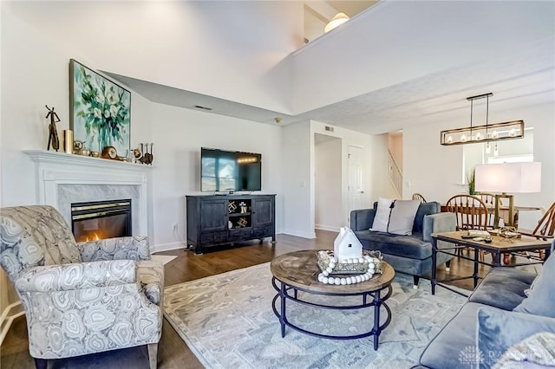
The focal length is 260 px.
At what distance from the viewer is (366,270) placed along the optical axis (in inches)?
68.8

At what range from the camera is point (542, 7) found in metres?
2.46

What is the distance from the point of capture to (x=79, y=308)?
139 cm

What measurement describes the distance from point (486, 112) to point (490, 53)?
2275 millimetres

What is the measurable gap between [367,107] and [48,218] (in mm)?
4484

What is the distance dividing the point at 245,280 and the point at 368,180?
4.91 meters

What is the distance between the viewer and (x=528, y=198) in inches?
178

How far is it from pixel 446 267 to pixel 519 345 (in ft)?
9.81

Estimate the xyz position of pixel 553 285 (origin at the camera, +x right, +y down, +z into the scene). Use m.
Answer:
(1.03, 0.38, 0.97)

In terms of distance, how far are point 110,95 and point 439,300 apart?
168 inches

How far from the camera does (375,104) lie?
4.36 m

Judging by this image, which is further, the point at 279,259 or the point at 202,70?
the point at 202,70

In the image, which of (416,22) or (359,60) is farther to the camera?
(359,60)

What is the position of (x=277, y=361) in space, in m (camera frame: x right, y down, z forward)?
(0.00, 1.07, 1.56)

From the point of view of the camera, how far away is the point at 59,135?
100 inches

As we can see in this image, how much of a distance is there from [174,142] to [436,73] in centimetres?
392

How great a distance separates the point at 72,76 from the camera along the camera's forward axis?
2.69 m

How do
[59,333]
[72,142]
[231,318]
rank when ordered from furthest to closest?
1. [72,142]
2. [231,318]
3. [59,333]

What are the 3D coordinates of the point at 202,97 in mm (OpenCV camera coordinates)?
(-1147, -1332, 3955)

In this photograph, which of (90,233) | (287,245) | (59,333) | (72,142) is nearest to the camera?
(59,333)

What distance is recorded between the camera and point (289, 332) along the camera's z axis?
1875mm

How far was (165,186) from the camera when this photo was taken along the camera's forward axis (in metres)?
4.28

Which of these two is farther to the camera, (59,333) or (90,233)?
(90,233)
